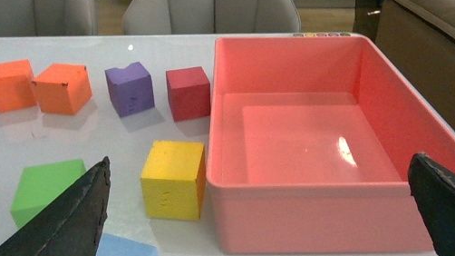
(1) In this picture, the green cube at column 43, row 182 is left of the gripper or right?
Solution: Left.
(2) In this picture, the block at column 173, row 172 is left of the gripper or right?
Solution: Left.
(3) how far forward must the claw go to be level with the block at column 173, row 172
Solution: 21.1 centimetres.
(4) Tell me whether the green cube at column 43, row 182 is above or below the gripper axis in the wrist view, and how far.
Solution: Down by 20.0 centimetres.
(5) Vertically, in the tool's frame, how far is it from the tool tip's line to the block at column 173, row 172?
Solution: Down by 20.3 centimetres.
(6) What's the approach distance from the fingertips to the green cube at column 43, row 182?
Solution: 19.1 centimetres.
